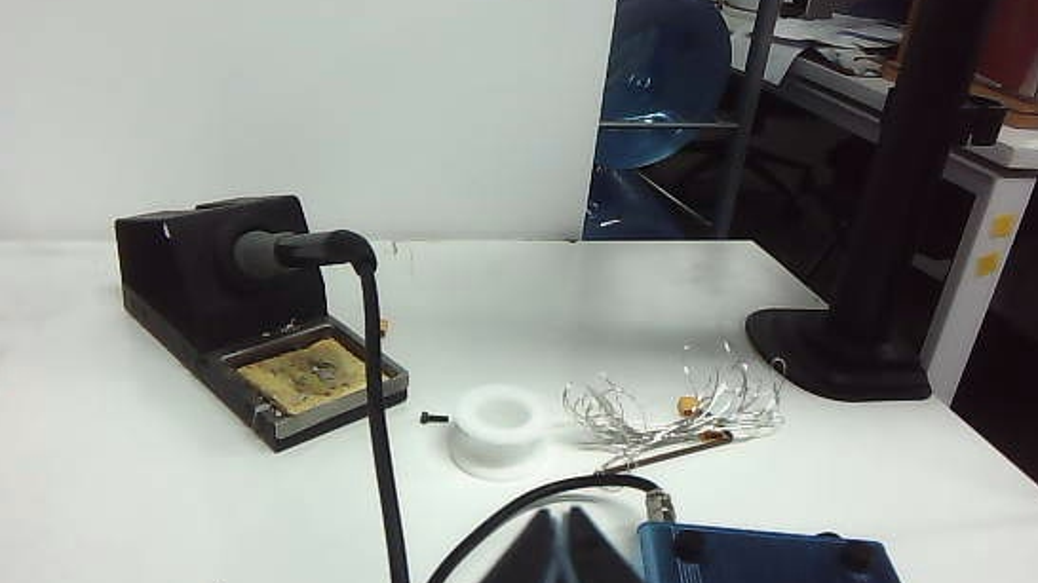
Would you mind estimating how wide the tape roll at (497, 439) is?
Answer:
4.3 centimetres wide.
